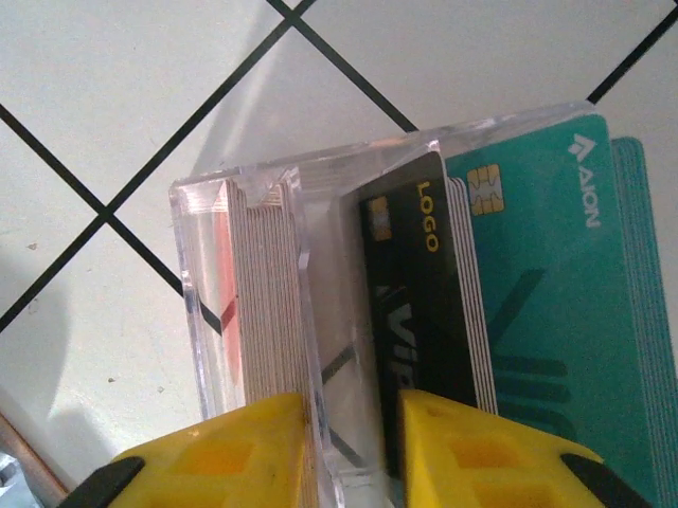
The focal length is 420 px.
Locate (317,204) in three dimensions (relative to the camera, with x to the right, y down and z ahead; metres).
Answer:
(-0.008, -0.019, 0.150)

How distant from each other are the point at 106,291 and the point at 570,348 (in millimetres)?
151

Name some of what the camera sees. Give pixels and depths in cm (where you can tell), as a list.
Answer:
- black card (413, 275): 10.2 cm
- clear box (265, 181)

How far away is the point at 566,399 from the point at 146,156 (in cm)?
15.2

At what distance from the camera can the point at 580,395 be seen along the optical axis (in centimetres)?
8.8

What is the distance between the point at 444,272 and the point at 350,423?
83mm

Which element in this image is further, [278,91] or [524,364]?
[278,91]

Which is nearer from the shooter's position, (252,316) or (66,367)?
(252,316)

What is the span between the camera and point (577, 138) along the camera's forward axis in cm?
8.2

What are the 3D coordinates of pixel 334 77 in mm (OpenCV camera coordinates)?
(-2, -66, 152)

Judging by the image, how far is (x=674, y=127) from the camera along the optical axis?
14.8 cm

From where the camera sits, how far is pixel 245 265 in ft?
0.319

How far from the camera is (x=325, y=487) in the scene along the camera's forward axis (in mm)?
96

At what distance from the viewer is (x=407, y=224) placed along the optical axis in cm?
10.3

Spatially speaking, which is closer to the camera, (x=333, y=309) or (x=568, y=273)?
(x=568, y=273)

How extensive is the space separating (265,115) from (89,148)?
67 millimetres

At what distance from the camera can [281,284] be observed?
9.7 cm

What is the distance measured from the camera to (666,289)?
149 mm
